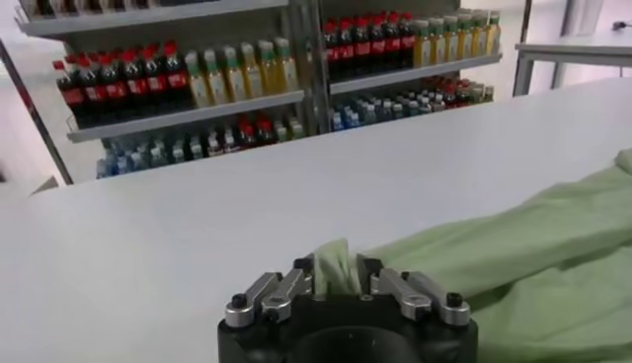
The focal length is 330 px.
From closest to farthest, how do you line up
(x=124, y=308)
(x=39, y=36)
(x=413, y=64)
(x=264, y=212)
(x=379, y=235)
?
(x=124, y=308) < (x=379, y=235) < (x=264, y=212) < (x=39, y=36) < (x=413, y=64)

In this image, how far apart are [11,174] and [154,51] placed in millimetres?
1310

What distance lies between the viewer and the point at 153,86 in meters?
1.205

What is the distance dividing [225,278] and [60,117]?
169.7 cm

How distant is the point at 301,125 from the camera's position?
1.485m

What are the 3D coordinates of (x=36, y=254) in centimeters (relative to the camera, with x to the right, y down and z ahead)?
(-30.9, 7.4, 35.5)

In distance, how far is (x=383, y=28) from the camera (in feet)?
4.512

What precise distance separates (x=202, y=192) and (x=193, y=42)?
125.5 cm

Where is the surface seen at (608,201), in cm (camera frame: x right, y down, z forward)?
(29.0, 1.5, 31.9)

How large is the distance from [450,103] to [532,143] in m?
1.193

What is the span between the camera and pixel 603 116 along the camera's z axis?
532 mm

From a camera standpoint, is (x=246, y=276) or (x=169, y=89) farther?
(x=169, y=89)

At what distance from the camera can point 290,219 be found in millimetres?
364

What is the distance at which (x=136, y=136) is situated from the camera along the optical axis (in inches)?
58.34

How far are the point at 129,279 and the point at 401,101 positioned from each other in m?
1.518

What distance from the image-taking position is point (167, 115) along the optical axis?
1.242m

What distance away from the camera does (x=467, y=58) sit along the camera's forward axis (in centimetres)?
150.8

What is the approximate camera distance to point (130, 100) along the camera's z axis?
1.212m

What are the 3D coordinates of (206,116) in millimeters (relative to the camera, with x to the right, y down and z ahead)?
(-432, -276, 1287)

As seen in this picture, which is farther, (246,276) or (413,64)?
(413,64)

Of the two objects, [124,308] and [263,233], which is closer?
[124,308]

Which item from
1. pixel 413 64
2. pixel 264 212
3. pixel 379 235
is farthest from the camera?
pixel 413 64

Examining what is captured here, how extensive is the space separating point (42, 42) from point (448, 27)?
178.4cm
